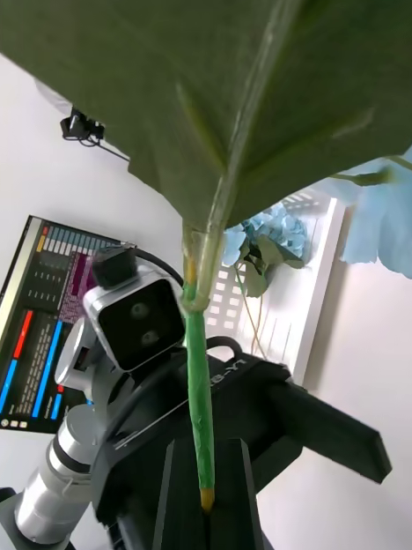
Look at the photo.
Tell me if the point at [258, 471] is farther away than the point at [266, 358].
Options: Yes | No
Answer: No
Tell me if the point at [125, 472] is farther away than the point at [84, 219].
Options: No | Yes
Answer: No
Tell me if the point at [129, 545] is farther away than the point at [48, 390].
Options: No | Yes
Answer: No
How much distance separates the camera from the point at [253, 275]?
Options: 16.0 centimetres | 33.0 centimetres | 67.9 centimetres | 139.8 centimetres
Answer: 67.9 centimetres
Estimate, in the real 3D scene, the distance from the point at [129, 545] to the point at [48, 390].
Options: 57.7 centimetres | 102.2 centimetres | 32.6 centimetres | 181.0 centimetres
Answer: 181.0 centimetres
